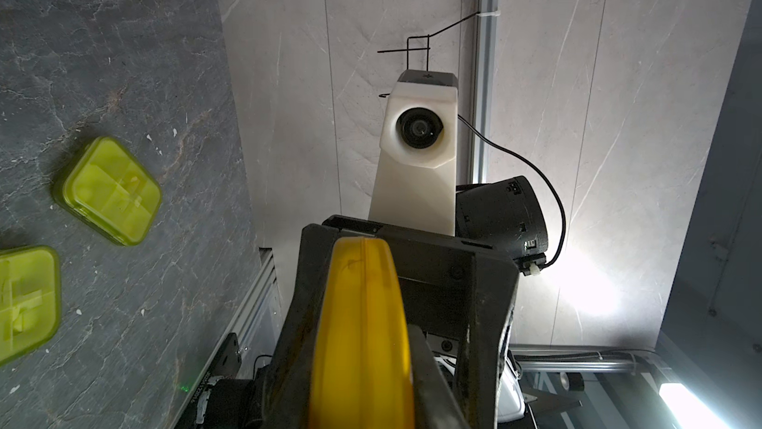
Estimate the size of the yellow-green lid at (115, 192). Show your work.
True span ≈ 8.8 cm
Edge pixels: (76, 162), (152, 220)
Apparent span = √((152 − 76)² + (220 − 162)²) = 96 px
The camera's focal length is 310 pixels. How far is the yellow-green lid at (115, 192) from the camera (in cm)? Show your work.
Distance = focal length × true span ÷ apparent span = 310 × 8.8 ÷ 96 = 28.4 cm
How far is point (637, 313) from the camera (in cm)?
74.1
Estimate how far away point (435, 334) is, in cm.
15.2
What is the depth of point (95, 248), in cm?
29.6
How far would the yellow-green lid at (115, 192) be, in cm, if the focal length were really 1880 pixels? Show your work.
Distance = focal length × true span ÷ apparent span = 1880 × 8.8 ÷ 96 = 172.3 cm
